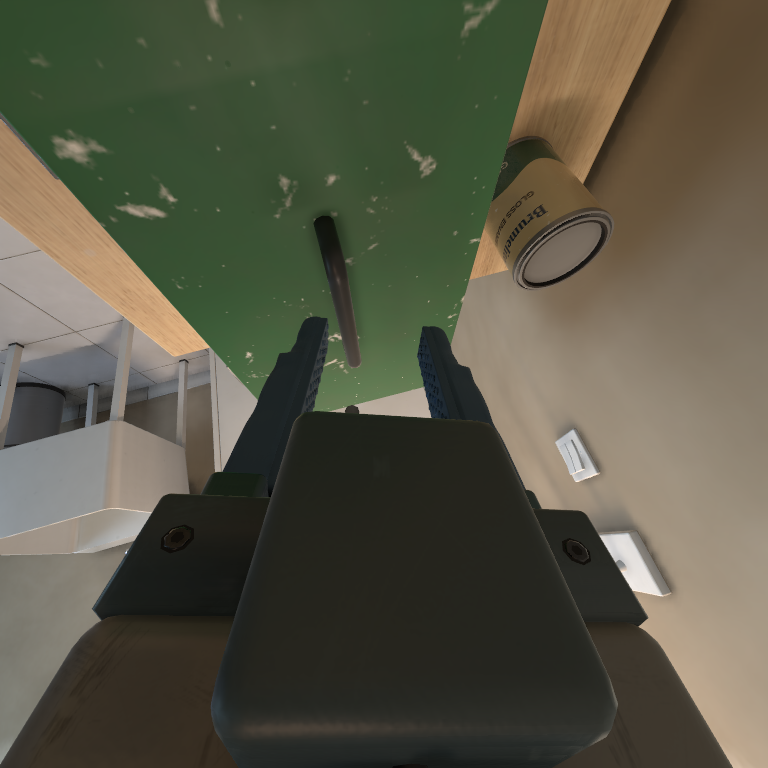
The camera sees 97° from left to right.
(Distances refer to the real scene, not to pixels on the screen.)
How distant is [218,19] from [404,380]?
1.045ft

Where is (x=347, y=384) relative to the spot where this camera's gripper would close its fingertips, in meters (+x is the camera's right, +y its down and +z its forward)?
(-0.035, 0.024, 0.202)

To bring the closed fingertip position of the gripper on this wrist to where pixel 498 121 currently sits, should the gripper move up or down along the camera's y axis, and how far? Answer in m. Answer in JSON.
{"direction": "up", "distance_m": 0.107}

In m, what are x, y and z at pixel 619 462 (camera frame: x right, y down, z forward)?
(0.374, 0.125, 0.538)

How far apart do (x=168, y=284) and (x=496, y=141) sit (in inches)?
7.80

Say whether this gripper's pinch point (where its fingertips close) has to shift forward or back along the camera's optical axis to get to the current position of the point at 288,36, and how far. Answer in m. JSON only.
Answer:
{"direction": "back", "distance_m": 0.045}

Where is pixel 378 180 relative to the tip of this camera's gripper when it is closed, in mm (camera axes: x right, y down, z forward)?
(2, -84, 10)

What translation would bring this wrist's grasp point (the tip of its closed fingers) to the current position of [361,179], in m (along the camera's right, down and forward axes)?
(-0.007, -0.082, 0.007)

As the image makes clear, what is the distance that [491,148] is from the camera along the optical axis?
0.178 metres

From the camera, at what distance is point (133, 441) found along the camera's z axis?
1.323 meters

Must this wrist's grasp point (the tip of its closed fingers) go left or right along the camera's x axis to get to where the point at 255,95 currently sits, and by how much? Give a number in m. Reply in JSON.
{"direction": "left", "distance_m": 0.046}

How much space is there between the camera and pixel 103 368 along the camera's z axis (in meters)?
1.784

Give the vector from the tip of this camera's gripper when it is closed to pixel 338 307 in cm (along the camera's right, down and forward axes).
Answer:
(-2.3, -2.4, 3.9)

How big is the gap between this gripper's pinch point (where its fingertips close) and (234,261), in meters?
0.100

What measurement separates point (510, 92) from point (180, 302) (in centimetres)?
21.2

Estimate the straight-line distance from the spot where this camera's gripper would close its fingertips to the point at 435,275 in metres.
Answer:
0.113

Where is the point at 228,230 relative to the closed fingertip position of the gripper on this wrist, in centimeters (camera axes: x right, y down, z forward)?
(-7.8, -5.8, 1.2)

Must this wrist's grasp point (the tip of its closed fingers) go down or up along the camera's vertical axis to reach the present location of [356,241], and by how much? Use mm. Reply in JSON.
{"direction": "up", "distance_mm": 64}

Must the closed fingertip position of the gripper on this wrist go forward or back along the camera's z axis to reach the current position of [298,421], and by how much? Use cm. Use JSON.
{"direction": "back", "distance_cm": 11.8}

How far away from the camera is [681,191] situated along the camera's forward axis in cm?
34.0
